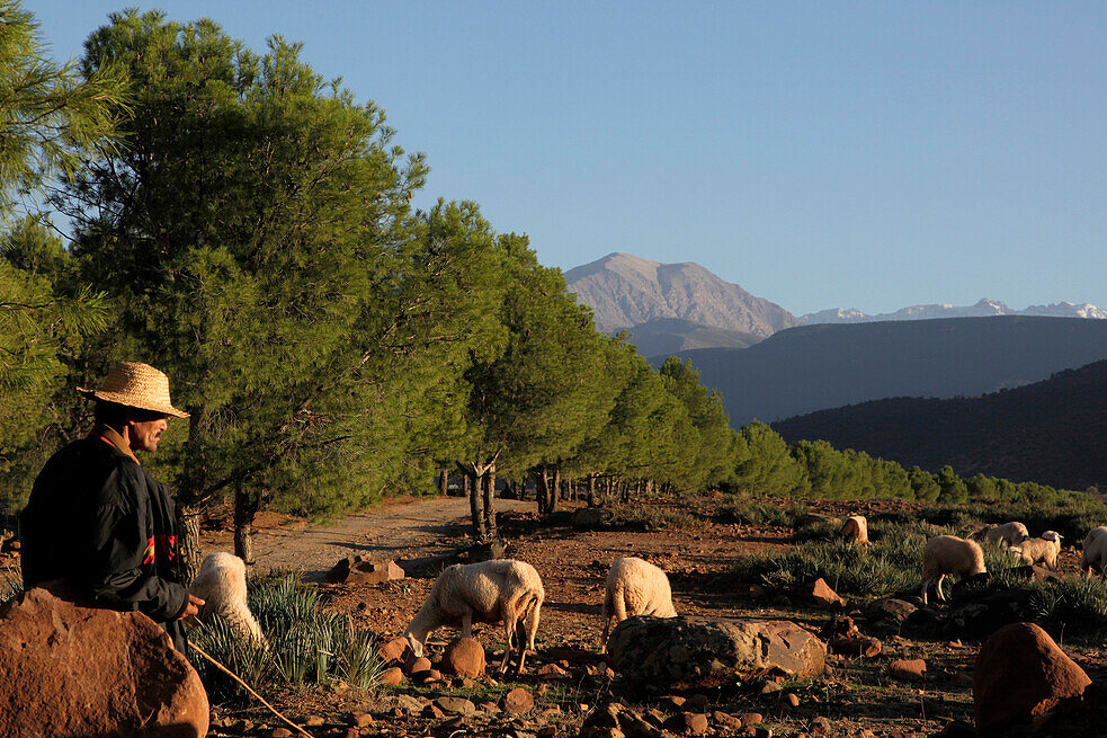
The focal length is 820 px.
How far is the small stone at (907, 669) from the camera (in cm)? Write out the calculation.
Edge pixels: (887, 670), (926, 668)
True size ≈ 37.7 cm
Size in pixels = √((926 - 887)² + (670 - 668)²) = 39 px
Depth = focal length × true size / size in pixels = 820 × 37.7 / 39 = 792.7 cm
